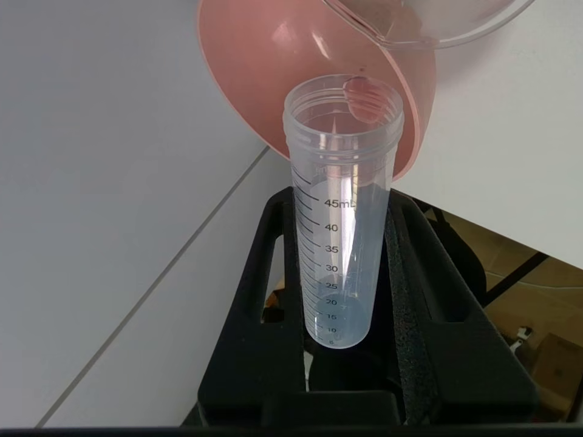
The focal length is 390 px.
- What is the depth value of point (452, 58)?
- 0.238 meters
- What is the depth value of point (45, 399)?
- 0.347 meters
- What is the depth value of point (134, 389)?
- 0.446 meters
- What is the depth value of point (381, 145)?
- 0.099 meters
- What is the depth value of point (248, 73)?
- 0.277 meters
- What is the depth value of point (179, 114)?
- 0.339 meters
